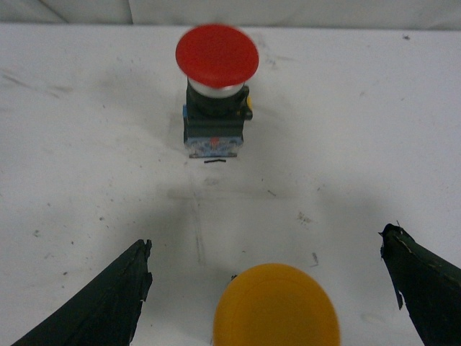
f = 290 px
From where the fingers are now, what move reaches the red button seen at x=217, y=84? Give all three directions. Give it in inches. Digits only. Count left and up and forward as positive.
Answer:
[1, 2, 2]
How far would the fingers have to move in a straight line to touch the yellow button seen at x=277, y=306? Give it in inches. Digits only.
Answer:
1
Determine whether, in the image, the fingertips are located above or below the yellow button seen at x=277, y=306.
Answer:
above
